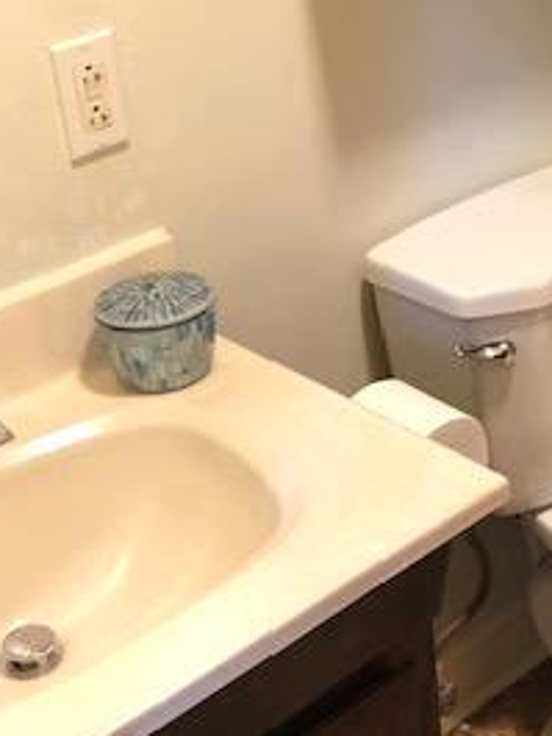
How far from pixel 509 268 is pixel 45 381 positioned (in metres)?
0.52

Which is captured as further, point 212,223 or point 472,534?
point 472,534

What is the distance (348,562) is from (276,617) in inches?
3.2

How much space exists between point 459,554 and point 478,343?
460 millimetres

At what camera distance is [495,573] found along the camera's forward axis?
6.56 ft

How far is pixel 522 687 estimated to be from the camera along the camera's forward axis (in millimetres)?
2088

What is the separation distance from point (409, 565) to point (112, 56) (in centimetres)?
57

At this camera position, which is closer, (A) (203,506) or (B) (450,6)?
(A) (203,506)

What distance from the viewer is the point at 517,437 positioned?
1639 millimetres

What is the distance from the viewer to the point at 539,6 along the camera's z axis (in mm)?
1716

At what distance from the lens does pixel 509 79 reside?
1719 mm

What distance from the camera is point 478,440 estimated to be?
1445 millimetres

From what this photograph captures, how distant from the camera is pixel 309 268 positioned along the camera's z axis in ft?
5.29

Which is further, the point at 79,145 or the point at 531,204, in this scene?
the point at 531,204

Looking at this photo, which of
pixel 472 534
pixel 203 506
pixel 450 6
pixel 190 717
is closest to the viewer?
pixel 190 717

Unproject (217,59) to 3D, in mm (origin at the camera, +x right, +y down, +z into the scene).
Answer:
(-60, -317, 1441)

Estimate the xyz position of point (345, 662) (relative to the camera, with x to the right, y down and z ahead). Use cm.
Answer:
(6, 24, 118)

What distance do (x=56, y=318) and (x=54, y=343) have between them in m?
0.03

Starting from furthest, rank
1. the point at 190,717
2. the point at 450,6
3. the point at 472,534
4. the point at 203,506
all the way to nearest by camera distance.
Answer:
the point at 472,534 > the point at 450,6 > the point at 203,506 > the point at 190,717

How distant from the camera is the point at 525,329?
156cm

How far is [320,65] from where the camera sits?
1.53 meters

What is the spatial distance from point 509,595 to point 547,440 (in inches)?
17.7

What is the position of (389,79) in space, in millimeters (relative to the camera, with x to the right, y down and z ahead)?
(130, -331, 1594)
